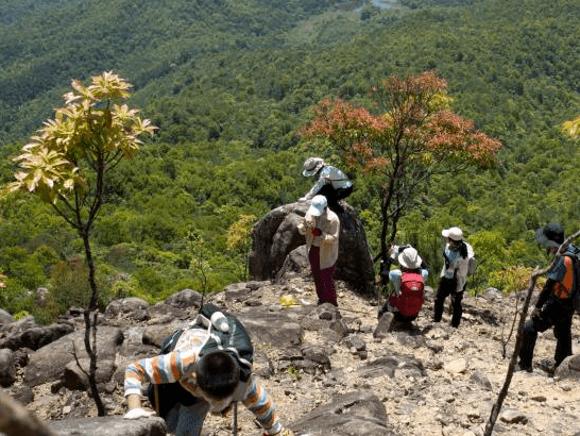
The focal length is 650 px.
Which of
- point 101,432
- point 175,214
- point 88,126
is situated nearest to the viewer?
point 101,432

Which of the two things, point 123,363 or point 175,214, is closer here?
point 123,363

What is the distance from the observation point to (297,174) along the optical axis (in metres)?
49.4

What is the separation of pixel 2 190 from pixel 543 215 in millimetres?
36836

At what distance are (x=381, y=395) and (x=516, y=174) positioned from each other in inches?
1954

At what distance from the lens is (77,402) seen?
841 cm

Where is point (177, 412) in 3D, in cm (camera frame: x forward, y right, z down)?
(650, -107, 187)

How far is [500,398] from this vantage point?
6.17 meters

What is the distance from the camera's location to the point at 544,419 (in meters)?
8.14

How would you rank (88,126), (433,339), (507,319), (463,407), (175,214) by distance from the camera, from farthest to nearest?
(175,214)
(507,319)
(433,339)
(463,407)
(88,126)

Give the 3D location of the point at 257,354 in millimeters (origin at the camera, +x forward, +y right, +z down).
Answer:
(9777, -461, 2005)

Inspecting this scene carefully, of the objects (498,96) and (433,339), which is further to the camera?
(498,96)

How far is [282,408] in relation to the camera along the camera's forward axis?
8.54 m

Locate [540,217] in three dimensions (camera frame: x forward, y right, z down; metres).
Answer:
(43.78, 17.22, -0.04)

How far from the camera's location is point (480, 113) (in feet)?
224

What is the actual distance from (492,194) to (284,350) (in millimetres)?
42231

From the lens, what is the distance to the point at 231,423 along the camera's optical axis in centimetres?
788

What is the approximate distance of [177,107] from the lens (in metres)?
80.6

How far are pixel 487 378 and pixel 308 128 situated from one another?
25.1 ft

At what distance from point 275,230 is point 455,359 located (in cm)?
618

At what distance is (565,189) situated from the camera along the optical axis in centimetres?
4867

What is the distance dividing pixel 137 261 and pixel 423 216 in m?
18.8

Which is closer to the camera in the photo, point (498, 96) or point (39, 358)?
point (39, 358)
